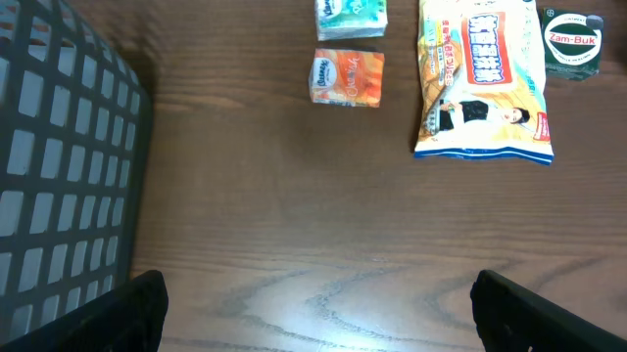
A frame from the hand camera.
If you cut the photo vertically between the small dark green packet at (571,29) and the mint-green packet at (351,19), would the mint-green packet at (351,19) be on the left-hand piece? yes
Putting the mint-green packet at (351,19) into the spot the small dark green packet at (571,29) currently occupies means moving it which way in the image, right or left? right
